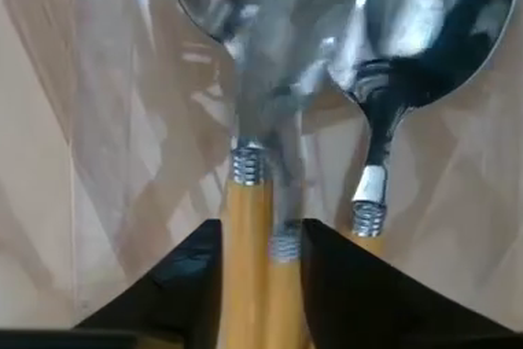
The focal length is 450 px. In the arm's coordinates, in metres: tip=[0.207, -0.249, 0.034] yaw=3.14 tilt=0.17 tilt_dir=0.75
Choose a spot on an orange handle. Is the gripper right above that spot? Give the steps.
Orange handle: at (247, 198)
Where the gripper would land: (262, 189)
Gap right in the picture ≈ -0.004 m
Gap up in the picture ≈ -0.003 m
Picture right, in the arm's axes = (cos(yaw), sin(yaw)) = (cos(3.14), sin(3.14)) = (-1.000, 0.002)
Picture up, in the arm's axes = (-sin(yaw), cos(yaw)) = (-0.002, -1.000)
Move = gap right × picture right + gap up × picture up = -0.004 × (-1.000, 0.002) + (-0.003) × (-0.002, -1.000) = (0.004, 0.003) m
Target = tip + move = (0.207, -0.249) + (0.004, 0.003) = (0.211, -0.246) m
Distance to move = √(0.004² + 0.003²) = 0.005 m
Lined up (within 0.02 m)? 0.005 < 0.02, so yes
